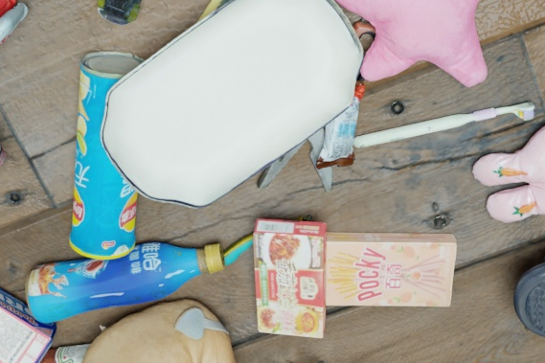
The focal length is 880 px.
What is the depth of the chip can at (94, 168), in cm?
91.7
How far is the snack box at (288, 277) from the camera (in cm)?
95.7
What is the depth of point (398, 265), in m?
0.97
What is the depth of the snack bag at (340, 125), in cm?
90.9
